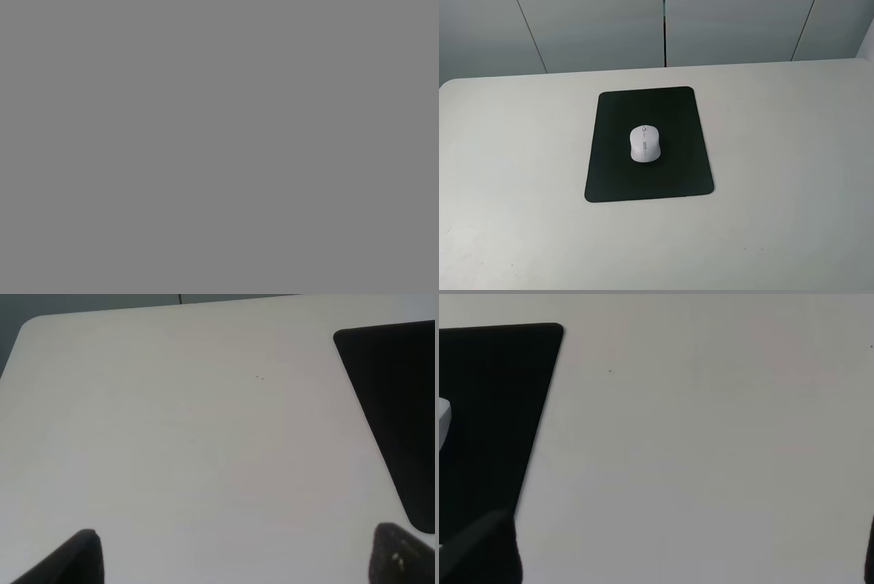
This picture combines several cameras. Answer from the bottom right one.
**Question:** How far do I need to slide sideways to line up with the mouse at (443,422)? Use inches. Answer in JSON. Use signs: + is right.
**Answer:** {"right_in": -9}

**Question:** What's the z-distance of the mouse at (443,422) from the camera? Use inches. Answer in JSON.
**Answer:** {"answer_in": 18}

